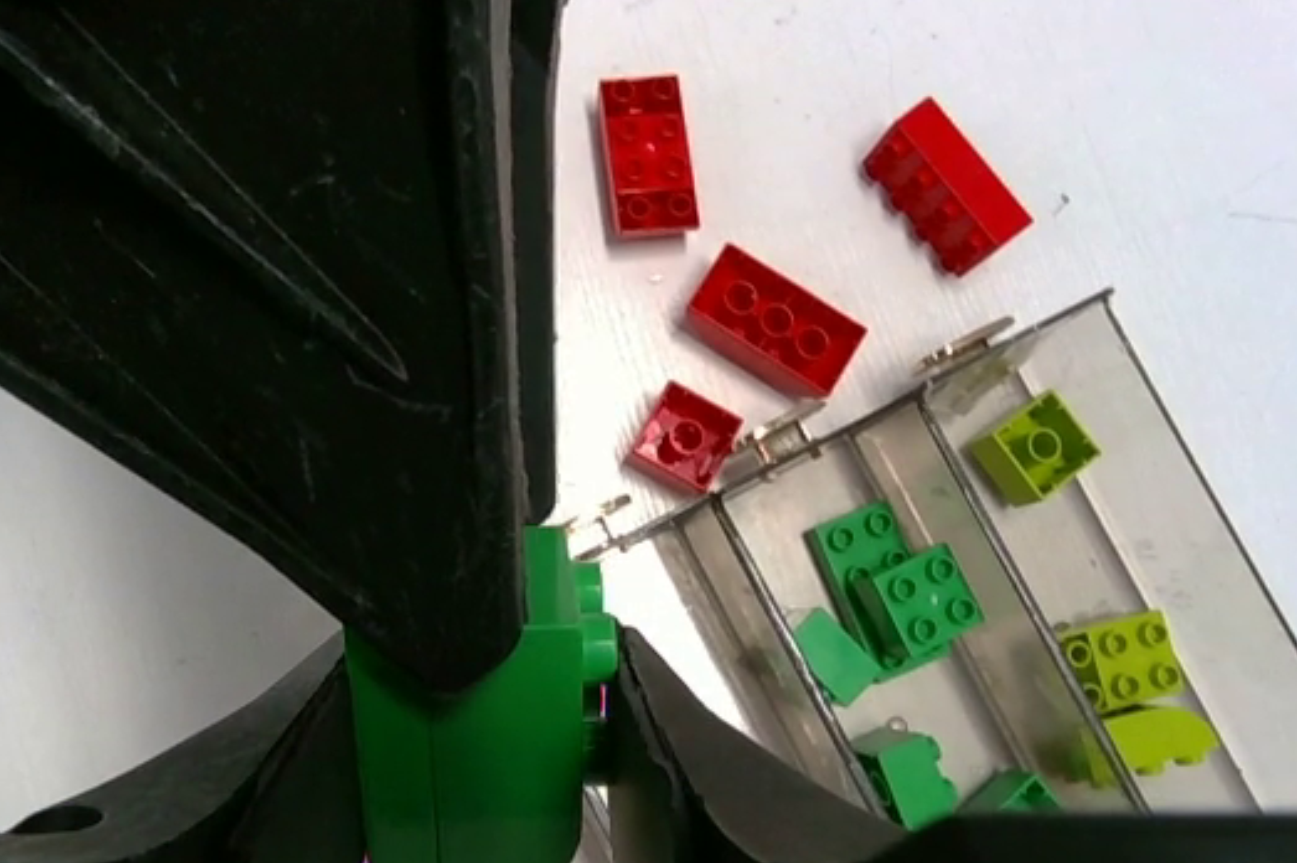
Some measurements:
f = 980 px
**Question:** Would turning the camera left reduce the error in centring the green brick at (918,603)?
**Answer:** no

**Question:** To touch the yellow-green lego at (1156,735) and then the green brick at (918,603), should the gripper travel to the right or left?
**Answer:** left

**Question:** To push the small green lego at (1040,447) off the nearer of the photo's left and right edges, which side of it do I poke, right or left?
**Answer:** left

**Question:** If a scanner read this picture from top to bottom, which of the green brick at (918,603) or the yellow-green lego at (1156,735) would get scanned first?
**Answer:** the green brick

